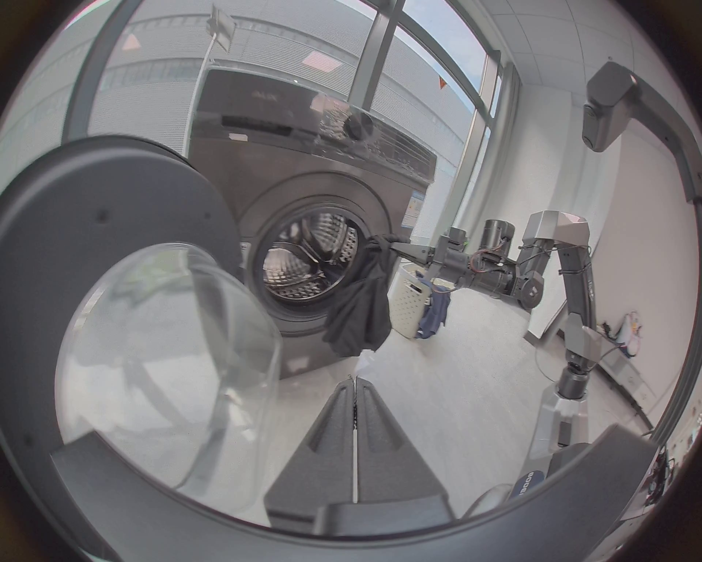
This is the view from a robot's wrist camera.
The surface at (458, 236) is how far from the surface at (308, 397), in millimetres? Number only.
675
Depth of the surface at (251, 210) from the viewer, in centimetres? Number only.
31.4
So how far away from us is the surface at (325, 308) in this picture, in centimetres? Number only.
56.1
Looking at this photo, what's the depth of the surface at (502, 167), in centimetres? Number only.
164.8
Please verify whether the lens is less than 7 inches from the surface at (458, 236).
no
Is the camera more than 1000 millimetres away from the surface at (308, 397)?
no
